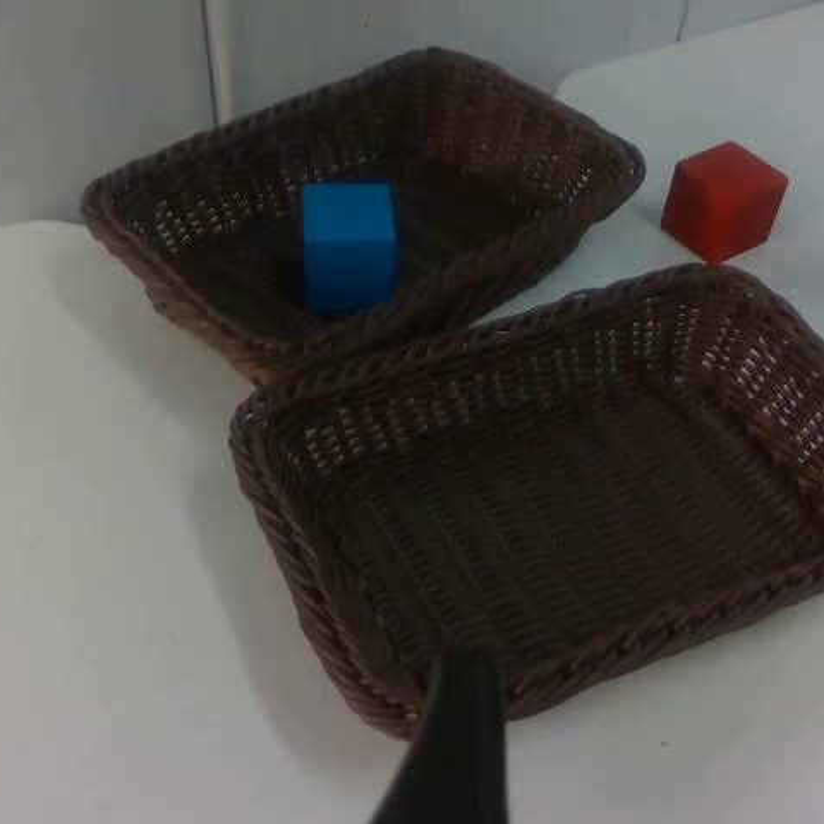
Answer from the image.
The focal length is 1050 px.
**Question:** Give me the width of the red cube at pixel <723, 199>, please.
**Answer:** 0.076 metres

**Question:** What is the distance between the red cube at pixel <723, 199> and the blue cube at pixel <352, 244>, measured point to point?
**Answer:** 0.238 metres

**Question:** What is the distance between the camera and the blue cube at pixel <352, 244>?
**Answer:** 0.561 metres

